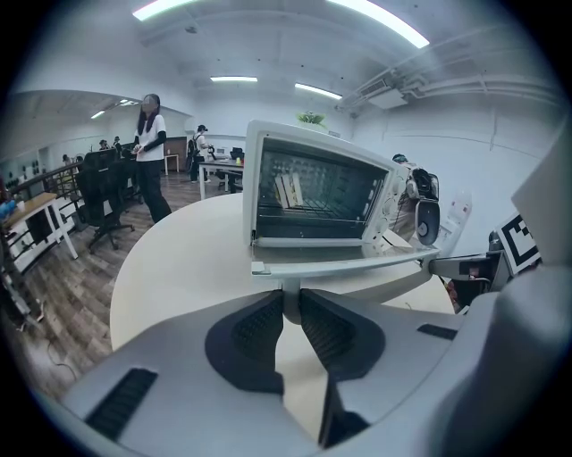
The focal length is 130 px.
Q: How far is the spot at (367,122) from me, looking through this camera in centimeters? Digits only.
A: 316.0
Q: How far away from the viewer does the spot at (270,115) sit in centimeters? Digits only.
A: 346.6
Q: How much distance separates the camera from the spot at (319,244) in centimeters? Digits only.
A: 35.0
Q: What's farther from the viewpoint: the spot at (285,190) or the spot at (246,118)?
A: spot at (246,118)
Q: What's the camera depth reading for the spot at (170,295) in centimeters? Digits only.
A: 17.7
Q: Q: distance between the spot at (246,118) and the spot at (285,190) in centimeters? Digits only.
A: 465.5
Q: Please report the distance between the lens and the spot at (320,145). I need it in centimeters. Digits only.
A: 22.5
